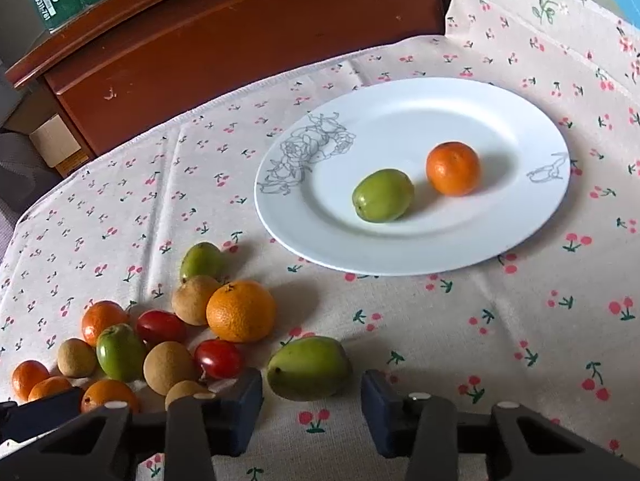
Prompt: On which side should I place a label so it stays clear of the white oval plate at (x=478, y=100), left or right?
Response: left

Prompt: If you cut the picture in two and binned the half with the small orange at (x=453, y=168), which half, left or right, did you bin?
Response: right

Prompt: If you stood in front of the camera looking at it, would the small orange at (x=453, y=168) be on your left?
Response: yes

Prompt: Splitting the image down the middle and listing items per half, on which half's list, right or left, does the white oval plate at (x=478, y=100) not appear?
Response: left

